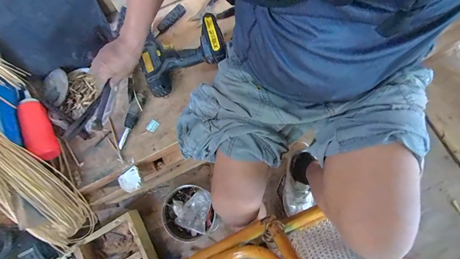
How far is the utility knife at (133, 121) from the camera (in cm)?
52.4
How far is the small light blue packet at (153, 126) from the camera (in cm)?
52.9
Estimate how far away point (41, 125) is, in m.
0.479
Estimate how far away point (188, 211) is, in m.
0.677
